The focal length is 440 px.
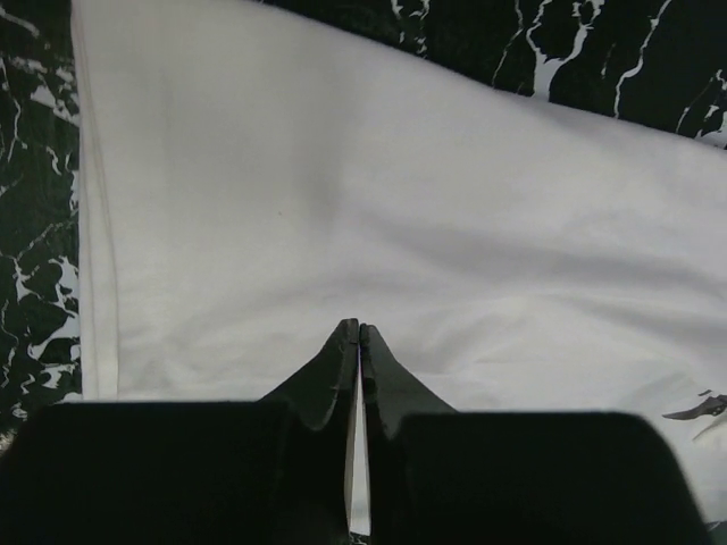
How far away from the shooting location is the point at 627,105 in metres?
0.182

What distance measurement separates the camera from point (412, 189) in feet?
0.590

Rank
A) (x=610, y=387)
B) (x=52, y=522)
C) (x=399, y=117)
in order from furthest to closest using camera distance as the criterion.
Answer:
(x=610, y=387), (x=399, y=117), (x=52, y=522)

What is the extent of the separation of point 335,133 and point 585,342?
0.618 ft

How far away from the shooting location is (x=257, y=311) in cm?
19.9

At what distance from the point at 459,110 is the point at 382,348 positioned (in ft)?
0.328

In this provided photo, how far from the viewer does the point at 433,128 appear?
0.550ft

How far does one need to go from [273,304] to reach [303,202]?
0.051 m

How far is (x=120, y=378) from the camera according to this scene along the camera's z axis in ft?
0.683

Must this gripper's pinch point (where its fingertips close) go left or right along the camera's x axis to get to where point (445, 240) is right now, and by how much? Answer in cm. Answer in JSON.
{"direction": "right", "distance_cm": 3.8}

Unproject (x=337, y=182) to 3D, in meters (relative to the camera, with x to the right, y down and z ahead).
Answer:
(-0.011, -0.037, 0.173)

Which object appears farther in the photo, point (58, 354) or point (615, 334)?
point (615, 334)

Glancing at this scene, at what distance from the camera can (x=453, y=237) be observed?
19.6 centimetres

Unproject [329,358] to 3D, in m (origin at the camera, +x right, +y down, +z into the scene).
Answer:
(-0.009, 0.020, 0.108)

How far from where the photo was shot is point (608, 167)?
0.625 ft

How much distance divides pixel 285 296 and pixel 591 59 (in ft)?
0.512

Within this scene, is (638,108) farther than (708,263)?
No

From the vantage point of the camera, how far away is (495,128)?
0.172 meters

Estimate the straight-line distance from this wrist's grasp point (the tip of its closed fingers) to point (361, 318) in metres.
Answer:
0.063

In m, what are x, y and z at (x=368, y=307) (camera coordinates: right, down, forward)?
(0.002, 0.014, 0.209)

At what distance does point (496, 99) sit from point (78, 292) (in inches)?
7.32

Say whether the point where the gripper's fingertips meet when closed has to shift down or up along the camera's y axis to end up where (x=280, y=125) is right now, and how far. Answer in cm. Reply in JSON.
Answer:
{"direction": "up", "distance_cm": 7.3}

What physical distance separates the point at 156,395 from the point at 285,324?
7.6 centimetres

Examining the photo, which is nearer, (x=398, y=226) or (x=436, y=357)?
(x=398, y=226)

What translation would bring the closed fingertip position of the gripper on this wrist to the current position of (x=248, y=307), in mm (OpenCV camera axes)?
(-50, -6, 48)

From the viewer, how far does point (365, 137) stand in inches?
6.50

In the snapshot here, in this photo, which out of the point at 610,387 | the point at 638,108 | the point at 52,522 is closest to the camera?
the point at 52,522
